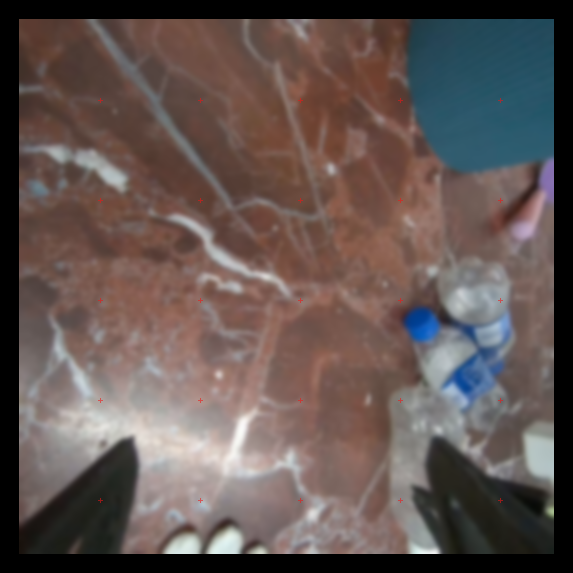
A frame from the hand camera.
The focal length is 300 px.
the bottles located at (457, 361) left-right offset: Right 194 millimetres.
